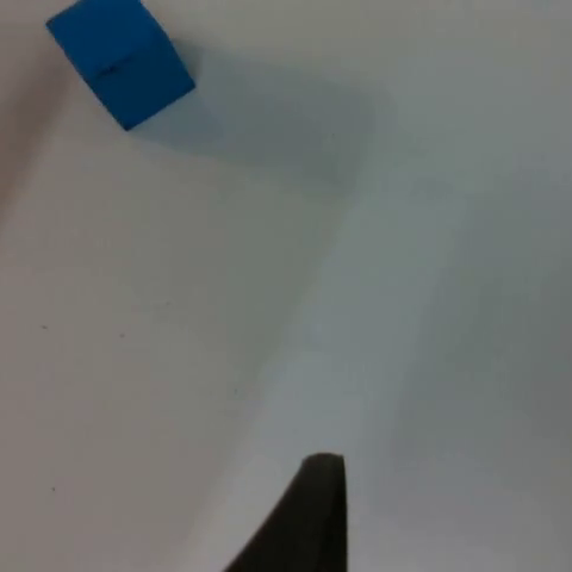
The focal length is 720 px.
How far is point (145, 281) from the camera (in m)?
0.39
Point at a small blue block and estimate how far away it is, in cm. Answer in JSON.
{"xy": [114, 44], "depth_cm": 38.3}
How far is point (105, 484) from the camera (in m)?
0.35
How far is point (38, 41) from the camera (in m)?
0.45
